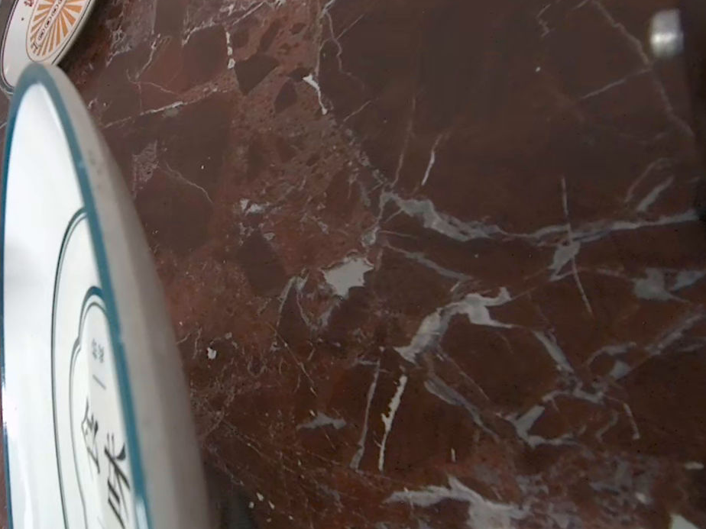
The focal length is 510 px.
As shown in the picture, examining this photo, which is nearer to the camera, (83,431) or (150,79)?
(83,431)

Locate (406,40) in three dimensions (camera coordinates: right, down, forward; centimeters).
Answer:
(2.2, -9.5, 24.4)

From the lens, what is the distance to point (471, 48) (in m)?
0.228

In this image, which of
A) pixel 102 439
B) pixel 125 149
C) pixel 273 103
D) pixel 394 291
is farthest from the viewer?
pixel 125 149

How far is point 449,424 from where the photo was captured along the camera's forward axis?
199 mm

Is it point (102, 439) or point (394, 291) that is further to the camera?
point (394, 291)

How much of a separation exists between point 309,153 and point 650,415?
153 mm

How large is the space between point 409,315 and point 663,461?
78 millimetres

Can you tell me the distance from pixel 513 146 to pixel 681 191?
0.160ft

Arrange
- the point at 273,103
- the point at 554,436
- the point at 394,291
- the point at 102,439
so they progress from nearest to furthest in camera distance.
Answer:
the point at 102,439 < the point at 554,436 < the point at 394,291 < the point at 273,103

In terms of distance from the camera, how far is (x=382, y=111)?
24.0 cm

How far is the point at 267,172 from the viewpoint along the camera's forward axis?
0.861 feet

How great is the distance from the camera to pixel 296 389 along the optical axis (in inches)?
8.89

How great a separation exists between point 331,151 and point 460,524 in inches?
5.74

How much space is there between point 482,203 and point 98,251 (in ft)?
0.556

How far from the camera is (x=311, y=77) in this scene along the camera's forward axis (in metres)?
0.264

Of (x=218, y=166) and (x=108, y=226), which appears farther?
(x=218, y=166)

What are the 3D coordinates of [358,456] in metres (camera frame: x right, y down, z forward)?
(0.000, 0.067, 0.209)

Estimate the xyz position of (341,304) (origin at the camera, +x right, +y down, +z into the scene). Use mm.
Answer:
(-7, 16, 227)

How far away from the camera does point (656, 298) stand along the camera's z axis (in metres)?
0.184

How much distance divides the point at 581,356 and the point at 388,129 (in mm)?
108

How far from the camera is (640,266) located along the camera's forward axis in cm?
18.7

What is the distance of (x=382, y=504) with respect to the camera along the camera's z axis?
7.93 inches
